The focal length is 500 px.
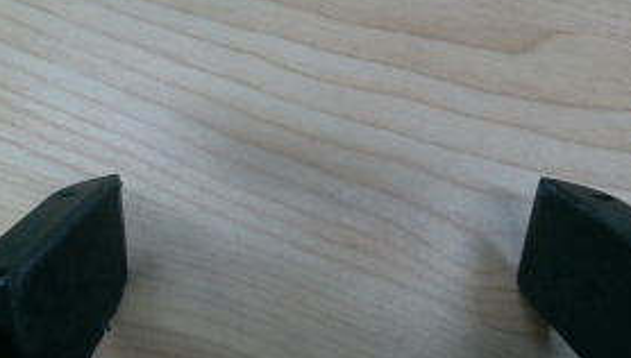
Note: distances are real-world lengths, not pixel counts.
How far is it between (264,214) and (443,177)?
0.042 m

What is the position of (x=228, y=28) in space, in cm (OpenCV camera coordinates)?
(-2.4, -4.1, 13.3)

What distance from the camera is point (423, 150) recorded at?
0.388ft

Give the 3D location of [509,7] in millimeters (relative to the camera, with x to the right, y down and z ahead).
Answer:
(54, -48, 143)

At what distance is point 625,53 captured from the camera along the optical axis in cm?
13.7

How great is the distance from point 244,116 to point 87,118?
3.9 cm

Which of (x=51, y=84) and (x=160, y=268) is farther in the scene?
(x=51, y=84)

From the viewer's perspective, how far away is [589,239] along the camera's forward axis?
78 mm

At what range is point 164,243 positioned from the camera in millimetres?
103

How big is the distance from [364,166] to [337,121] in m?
0.014

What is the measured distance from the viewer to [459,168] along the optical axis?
117 mm

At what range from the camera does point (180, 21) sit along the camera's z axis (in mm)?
133

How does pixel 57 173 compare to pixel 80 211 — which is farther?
pixel 57 173

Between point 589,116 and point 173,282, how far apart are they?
0.347ft

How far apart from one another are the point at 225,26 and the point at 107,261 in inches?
3.09

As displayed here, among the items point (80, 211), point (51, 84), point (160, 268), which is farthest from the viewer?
point (51, 84)

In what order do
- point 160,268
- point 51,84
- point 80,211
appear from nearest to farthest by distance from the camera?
point 80,211 → point 160,268 → point 51,84

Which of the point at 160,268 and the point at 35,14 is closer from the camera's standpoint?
the point at 160,268

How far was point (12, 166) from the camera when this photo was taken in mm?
110

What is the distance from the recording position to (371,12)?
0.139 m

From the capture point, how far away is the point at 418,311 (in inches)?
3.96

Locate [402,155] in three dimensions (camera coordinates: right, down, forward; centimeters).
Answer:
(2.0, -0.6, 11.8)

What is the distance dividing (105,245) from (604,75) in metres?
0.127
